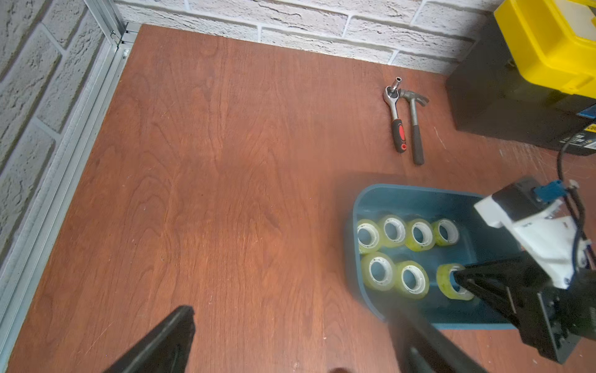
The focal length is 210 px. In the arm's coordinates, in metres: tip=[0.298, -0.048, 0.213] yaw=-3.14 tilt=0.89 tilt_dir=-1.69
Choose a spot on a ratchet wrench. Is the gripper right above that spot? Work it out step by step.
Ratchet wrench: at (397, 126)
Where the gripper would land: (271, 295)
Error right in the image ≈ 0.233 m
Error up in the image ≈ 0.279 m
Image right, in the arm's axes = (cos(yaw), sin(yaw)) = (cos(-3.14), sin(-3.14)) = (-1.000, -0.002)
Image up, in the arm's axes = (-sin(yaw), cos(yaw)) = (0.002, -1.000)
Move = error right × image right + error up × image up = 0.233 × (-1.000, -0.002) + 0.279 × (0.002, -1.000) = (-0.232, -0.279) m
Target = tip + move = (0.298, -0.048) + (-0.232, -0.279) = (0.066, -0.327) m
Length of the move = √((-0.232)² + (-0.279)²) = 0.363 m
Lined up (within 0.02 m)? 0.363 ≥ 0.02, so no
